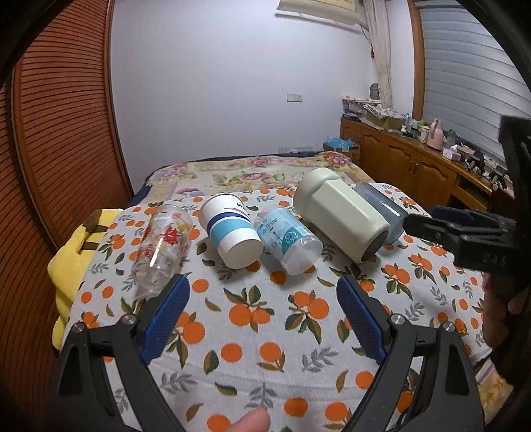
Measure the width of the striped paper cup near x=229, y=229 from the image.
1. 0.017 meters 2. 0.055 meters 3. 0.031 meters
2.
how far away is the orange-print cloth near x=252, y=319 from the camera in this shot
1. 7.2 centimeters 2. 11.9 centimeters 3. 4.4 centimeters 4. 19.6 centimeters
4.
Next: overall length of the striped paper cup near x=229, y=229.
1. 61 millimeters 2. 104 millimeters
2.
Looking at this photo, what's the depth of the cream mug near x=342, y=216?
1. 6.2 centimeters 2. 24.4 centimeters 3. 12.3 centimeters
2.
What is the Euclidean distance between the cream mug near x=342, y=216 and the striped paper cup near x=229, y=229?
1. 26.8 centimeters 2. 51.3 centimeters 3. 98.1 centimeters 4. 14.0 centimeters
4.
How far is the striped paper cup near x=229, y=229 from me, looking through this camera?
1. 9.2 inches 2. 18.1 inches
1.
